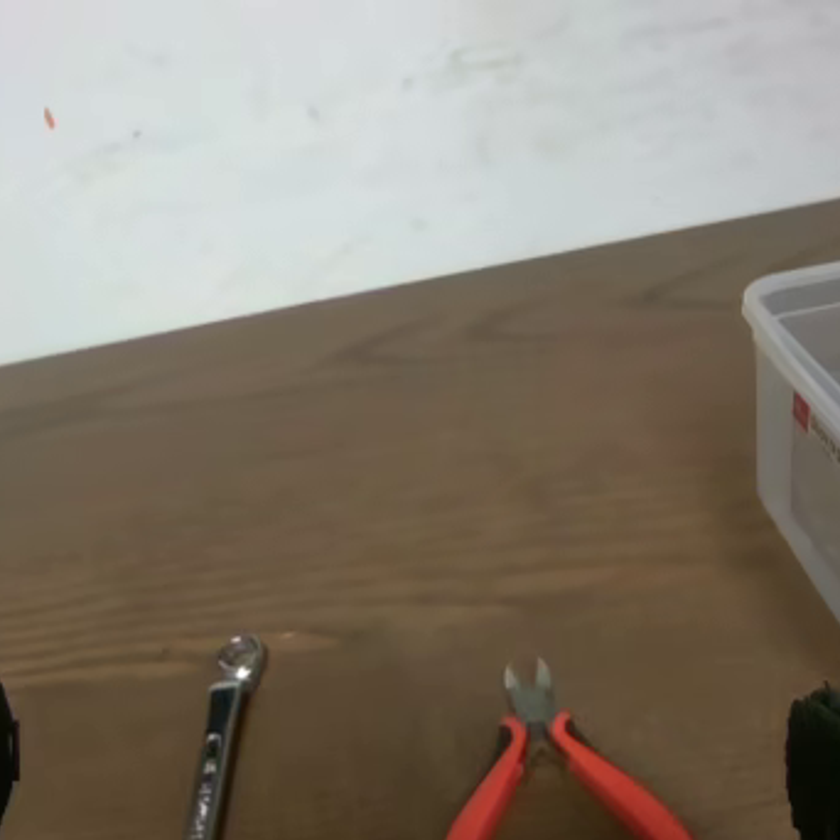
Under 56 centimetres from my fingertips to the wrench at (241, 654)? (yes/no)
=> yes
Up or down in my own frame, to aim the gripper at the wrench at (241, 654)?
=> down
